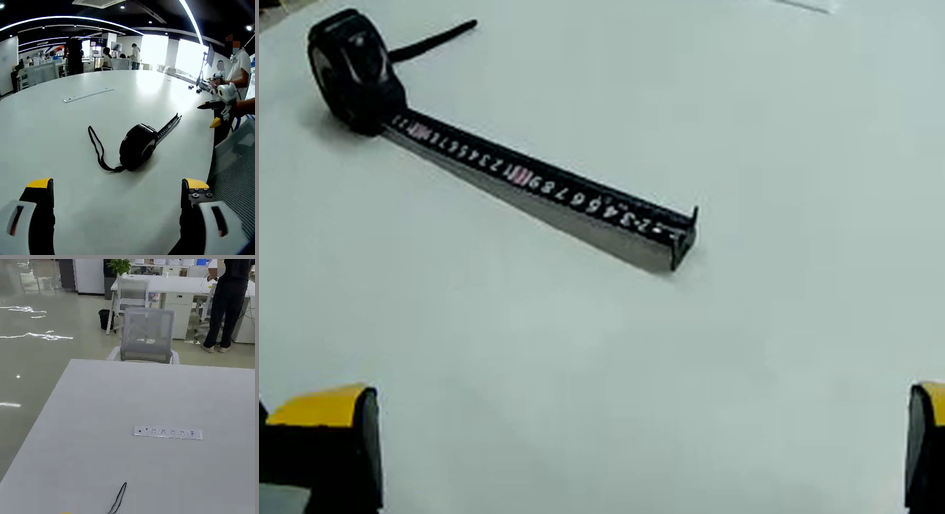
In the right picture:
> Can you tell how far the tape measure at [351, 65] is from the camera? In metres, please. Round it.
The tape measure at [351, 65] sits about 0.27 metres away.
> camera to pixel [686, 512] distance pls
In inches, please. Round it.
Roughly 6 inches.
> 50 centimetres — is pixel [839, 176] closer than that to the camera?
yes
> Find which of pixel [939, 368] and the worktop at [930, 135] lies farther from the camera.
That's the worktop at [930, 135].
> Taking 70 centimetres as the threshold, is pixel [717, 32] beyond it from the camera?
no
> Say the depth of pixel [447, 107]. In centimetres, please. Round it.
Close to 33 centimetres.
